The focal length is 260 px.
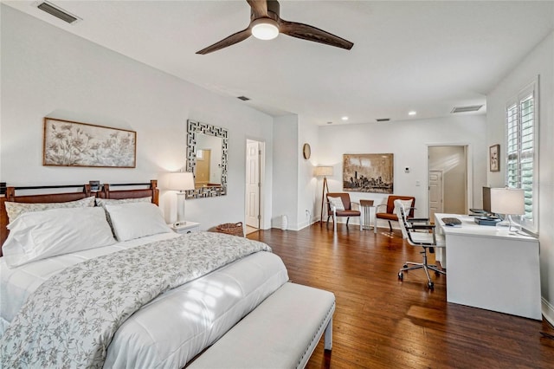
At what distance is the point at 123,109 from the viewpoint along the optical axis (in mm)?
3223

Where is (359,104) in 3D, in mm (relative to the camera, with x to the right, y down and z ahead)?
(1661, -1609, 5195)

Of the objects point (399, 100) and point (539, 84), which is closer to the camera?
point (539, 84)

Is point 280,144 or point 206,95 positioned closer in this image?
point 206,95

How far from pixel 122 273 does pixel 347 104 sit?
4826mm

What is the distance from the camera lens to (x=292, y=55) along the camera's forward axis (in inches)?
123

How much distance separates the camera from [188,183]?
12.0 feet

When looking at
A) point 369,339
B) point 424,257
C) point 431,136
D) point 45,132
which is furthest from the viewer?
point 431,136

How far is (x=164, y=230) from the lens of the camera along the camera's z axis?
2896 mm

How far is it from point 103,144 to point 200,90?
189 cm

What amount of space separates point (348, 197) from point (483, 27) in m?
4.81

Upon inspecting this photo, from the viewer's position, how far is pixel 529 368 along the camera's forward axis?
182 centimetres

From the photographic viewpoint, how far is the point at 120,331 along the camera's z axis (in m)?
1.23

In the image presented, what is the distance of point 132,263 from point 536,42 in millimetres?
4365

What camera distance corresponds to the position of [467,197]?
20.0 ft

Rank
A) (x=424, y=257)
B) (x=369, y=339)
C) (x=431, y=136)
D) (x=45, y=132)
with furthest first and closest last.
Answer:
1. (x=431, y=136)
2. (x=424, y=257)
3. (x=45, y=132)
4. (x=369, y=339)

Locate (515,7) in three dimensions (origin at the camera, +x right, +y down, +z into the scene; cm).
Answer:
(204, -151, 221)

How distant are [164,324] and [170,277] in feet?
1.07

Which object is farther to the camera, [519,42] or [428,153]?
[428,153]

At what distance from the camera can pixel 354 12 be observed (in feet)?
7.53

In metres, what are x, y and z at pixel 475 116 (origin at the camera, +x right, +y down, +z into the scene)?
(4.63, -1.58, 6.03)

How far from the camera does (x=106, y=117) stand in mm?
3049

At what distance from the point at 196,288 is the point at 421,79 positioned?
412cm
